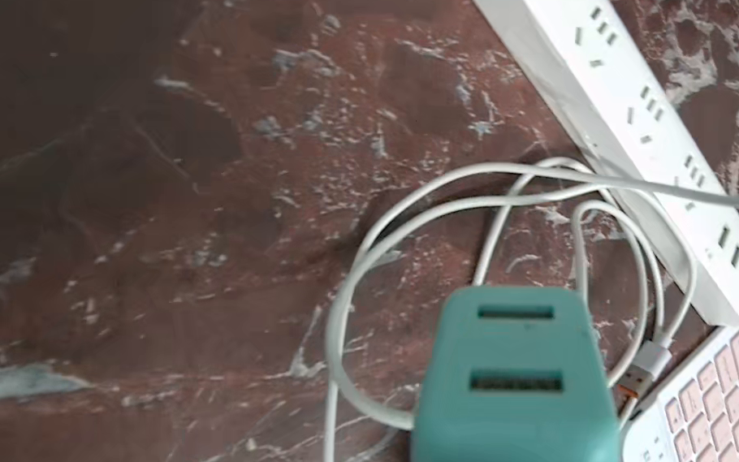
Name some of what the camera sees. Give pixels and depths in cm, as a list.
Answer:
- teal charger [516,450]: 6.4 cm

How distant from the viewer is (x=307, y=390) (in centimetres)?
18.6

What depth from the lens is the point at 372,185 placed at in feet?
0.638

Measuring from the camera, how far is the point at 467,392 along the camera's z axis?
7.1 centimetres

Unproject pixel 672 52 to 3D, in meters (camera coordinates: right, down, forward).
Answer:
(0.164, -0.091, 0.262)

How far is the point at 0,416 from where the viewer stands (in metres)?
0.159

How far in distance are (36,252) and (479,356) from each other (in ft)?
0.415

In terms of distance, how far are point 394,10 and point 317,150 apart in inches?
2.27

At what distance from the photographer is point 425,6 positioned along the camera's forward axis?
203 millimetres

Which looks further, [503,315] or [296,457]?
[296,457]

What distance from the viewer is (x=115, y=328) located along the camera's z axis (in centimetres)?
16.7

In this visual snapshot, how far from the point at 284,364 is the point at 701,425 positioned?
216 mm

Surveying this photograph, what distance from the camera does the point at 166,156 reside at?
171 mm

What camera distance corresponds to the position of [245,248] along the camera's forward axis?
0.179 metres

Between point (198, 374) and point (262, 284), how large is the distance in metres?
0.028

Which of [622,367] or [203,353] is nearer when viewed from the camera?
[203,353]

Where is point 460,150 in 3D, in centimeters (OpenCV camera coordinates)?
(3.6, -2.9, 20.9)
